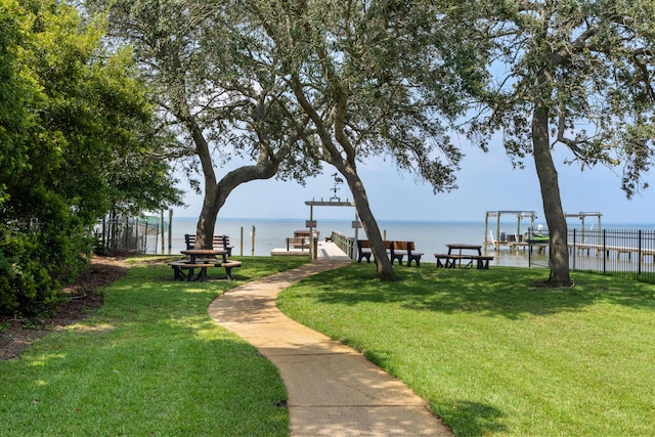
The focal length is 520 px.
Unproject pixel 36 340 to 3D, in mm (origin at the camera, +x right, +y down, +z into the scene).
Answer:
(-3992, 1670, 7191)

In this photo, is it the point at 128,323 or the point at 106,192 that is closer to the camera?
the point at 128,323

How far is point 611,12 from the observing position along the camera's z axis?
452 inches

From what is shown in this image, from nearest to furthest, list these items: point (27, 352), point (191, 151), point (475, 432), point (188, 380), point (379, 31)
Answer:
point (475, 432) → point (188, 380) → point (27, 352) → point (379, 31) → point (191, 151)

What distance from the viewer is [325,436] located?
4.14m

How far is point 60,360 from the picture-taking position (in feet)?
19.9

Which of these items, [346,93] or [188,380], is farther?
[346,93]

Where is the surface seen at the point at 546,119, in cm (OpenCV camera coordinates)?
(578, -262, 1387)

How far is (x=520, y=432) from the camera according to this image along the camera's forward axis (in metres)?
4.25

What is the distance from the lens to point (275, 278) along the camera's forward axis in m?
14.6

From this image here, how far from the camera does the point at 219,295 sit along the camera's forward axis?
11.6m

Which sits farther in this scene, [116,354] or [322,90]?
[322,90]

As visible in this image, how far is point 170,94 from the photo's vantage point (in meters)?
13.2

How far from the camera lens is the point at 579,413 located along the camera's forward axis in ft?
15.4

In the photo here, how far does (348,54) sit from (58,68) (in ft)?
17.8

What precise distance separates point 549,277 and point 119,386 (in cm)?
1208

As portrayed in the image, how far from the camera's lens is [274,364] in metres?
6.22

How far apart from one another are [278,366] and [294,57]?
6.43 meters

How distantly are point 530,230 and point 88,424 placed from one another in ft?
118

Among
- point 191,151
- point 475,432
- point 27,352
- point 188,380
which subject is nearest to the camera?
point 475,432

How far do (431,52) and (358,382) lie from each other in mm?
8625

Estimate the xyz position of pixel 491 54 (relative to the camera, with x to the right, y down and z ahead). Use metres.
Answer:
(4.22, -4.20, 13.46)

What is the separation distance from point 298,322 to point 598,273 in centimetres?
1250
